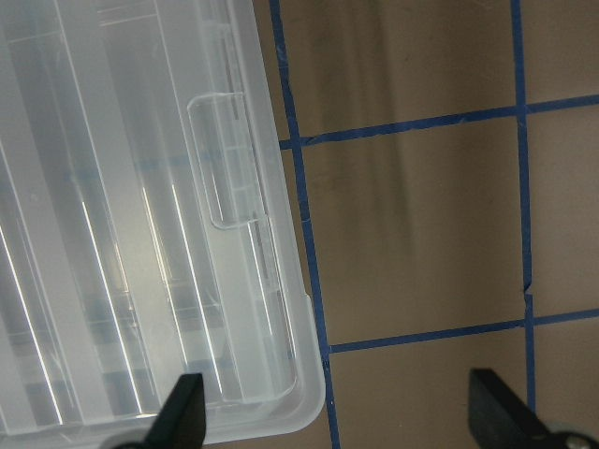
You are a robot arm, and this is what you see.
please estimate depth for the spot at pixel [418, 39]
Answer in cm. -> The spot at pixel [418, 39] sits about 43.9 cm away.
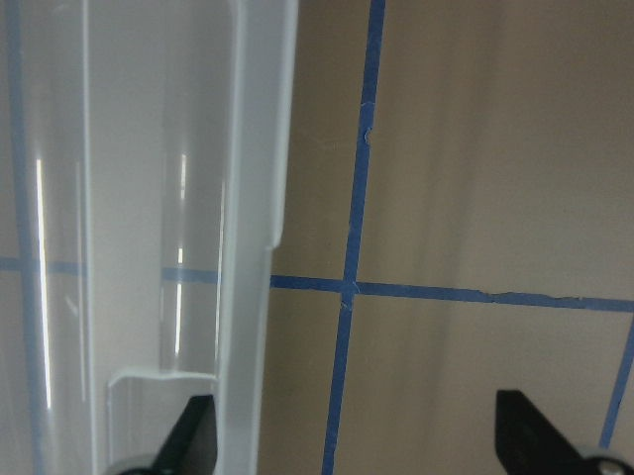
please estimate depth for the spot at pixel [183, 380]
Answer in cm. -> The spot at pixel [183, 380] sits about 36.7 cm away.
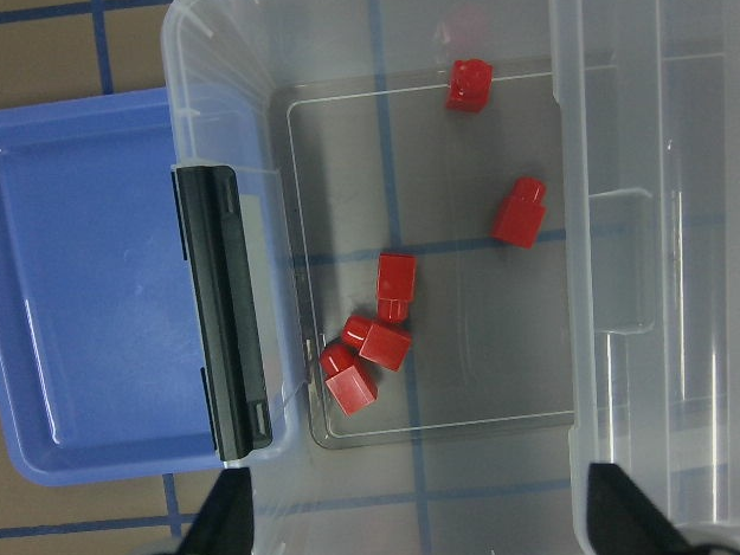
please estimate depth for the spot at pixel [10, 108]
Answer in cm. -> The spot at pixel [10, 108] sits about 48.2 cm away.
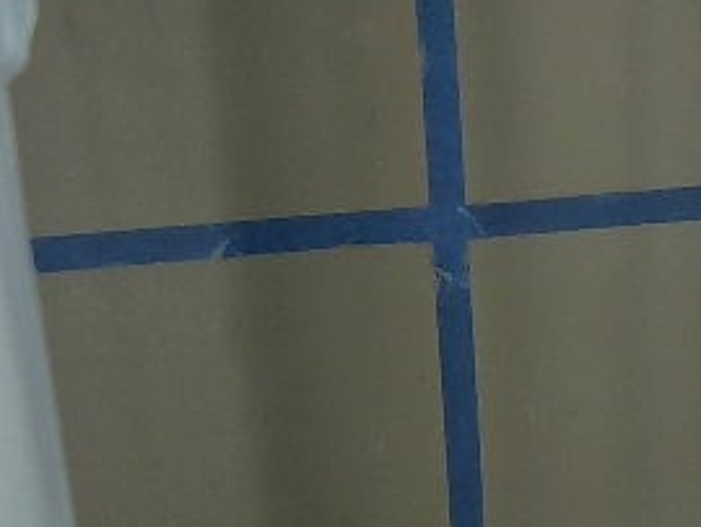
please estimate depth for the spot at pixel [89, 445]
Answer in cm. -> The spot at pixel [89, 445] sits about 35.2 cm away.
